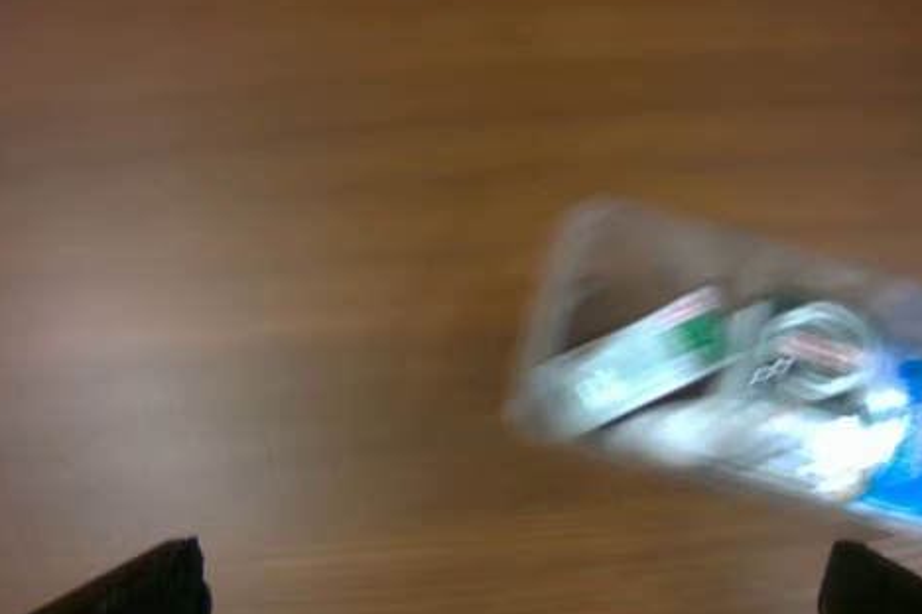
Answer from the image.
- Suppose you drive the end effector forward by 600 mm. Would you still come up short of the container seen at (741,363)?
= No.
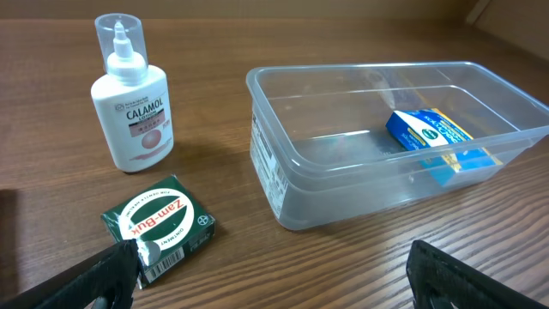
- Suppose you drive the end effector forward by 200 mm. Would you still come up short of the container seen at (338,171)?
= No.
